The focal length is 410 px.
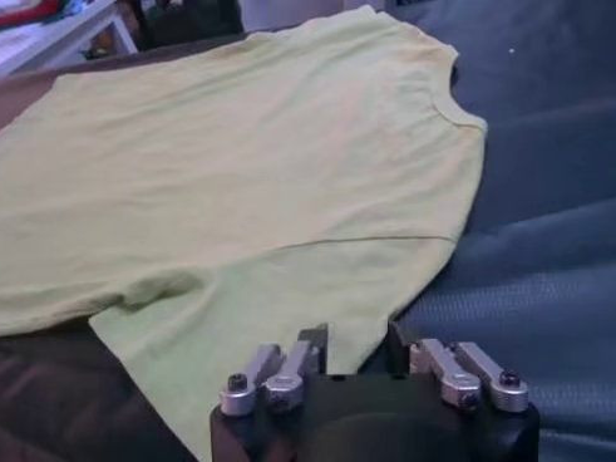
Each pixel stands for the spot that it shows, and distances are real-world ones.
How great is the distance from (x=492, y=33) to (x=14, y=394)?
1.737 ft

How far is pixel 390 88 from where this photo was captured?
1.324 feet

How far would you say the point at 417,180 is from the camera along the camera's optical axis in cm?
30.6

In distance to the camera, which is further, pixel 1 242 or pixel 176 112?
pixel 176 112

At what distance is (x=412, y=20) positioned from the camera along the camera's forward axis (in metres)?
0.511

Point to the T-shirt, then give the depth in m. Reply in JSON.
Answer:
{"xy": [225, 176], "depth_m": 0.366}

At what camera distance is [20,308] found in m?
0.316

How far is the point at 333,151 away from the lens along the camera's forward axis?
1.165 ft

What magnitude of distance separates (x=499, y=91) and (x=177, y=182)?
30.3 cm

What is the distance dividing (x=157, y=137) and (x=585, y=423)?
43.4cm

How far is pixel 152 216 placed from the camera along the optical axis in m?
0.351

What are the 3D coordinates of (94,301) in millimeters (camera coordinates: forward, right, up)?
(294, -146, -49)

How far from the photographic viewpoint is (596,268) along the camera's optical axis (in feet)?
0.731

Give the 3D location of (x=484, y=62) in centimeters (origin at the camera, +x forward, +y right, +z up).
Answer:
(40.2, 17.8, 16.9)

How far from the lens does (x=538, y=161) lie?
0.957ft

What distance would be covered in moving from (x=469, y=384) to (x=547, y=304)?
105 mm

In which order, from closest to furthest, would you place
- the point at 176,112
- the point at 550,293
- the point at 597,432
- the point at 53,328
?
1. the point at 597,432
2. the point at 550,293
3. the point at 53,328
4. the point at 176,112

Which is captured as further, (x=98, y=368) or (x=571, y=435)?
(x=98, y=368)
